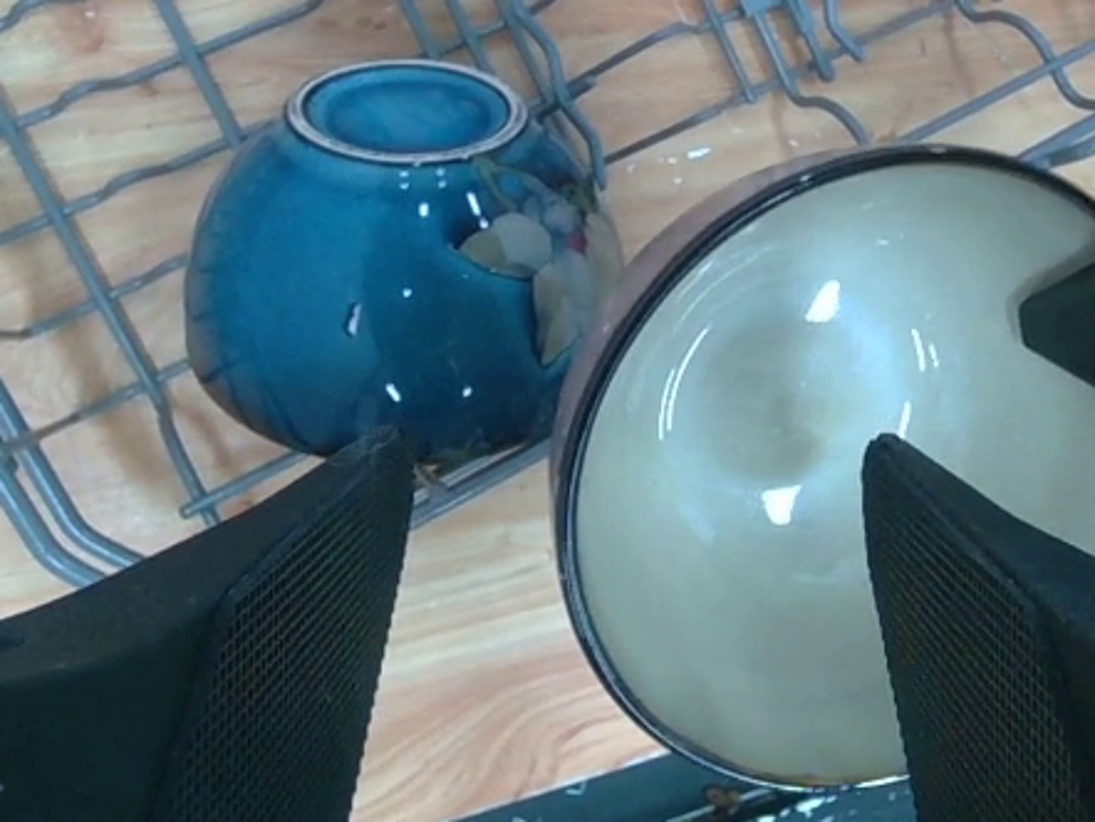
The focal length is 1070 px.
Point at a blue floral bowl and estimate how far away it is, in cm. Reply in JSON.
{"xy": [405, 256], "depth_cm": 24.6}
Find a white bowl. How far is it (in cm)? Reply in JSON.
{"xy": [813, 318], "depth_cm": 23.7}
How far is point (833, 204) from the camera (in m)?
0.208
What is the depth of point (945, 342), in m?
0.236
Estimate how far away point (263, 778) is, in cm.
9.1
